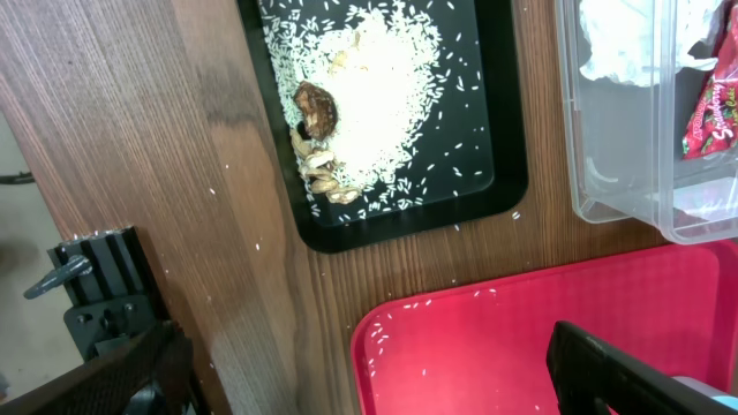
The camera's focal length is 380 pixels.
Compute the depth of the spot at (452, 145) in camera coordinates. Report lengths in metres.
0.329 m
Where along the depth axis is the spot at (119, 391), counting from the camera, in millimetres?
70 mm
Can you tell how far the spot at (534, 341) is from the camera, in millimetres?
392 mm
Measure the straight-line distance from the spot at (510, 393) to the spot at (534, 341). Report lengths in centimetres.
6.5 cm
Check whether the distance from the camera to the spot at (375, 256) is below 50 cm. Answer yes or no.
Yes
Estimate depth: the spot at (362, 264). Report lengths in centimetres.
35.0 cm
